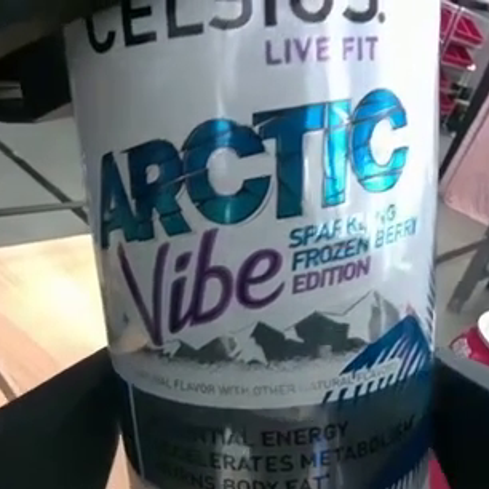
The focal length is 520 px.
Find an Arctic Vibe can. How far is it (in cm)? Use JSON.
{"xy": [256, 103], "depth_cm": 6.9}
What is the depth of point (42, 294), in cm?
39.3
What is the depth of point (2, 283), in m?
0.392
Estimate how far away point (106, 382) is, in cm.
9.3
